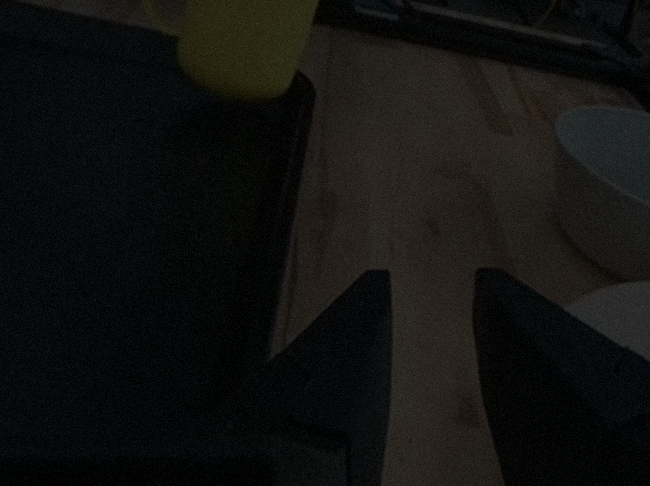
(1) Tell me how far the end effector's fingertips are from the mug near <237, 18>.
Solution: 14.0 in
